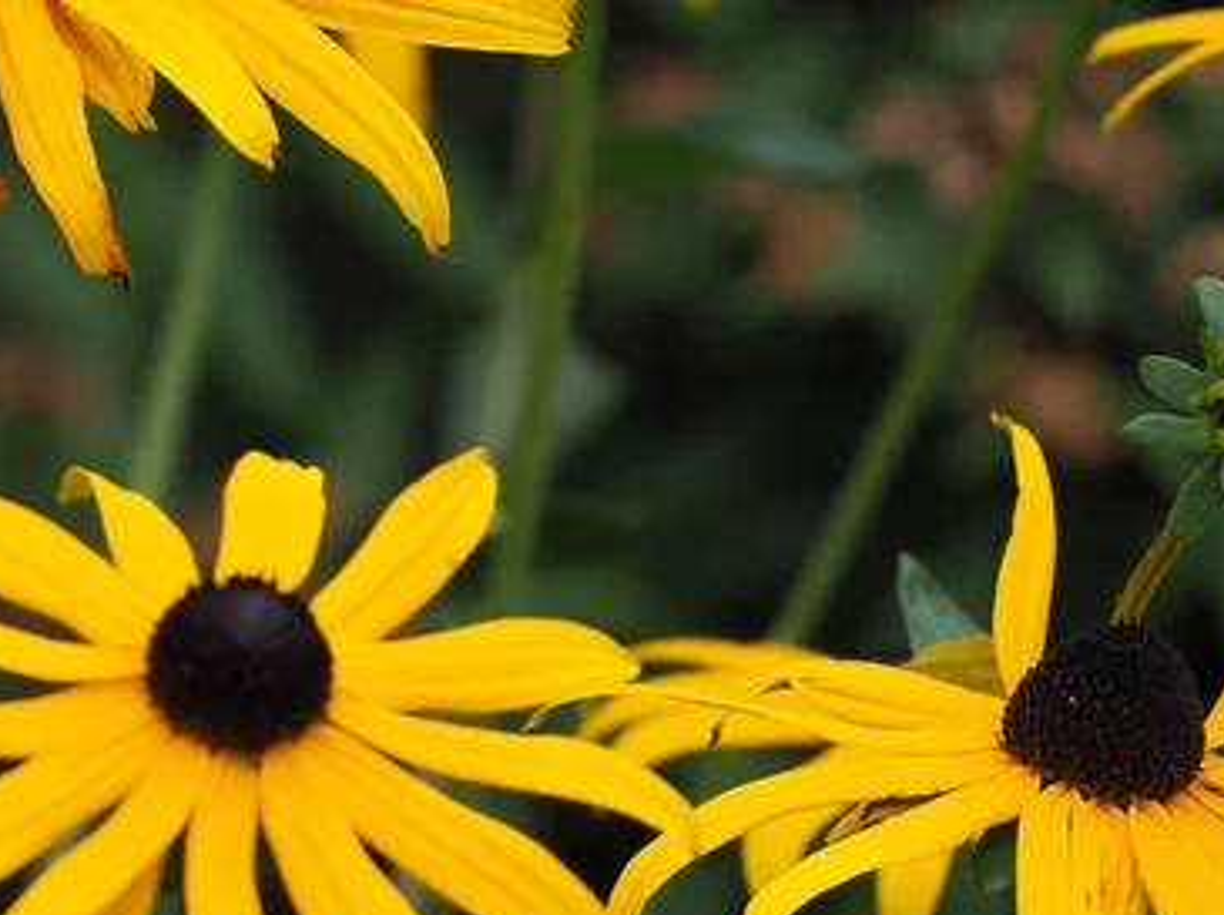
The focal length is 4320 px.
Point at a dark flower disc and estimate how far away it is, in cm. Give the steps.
Pixel: (1108, 715)
Endpoints: (1011, 702), (1202, 728)
Size in the image = √((1202 − 1011)² + (728 − 702)²) = 193 px
Actual size ≈ 1.6 cm
Distance from the camera = focal length × actual size ÷ size in the image = 4320 × 1.6 ÷ 193 = 35.8 cm
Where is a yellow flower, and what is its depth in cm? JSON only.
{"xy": [229, 769], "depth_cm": 35.0}
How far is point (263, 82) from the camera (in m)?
0.364
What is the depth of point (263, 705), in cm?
34.7
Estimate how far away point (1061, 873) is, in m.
0.349
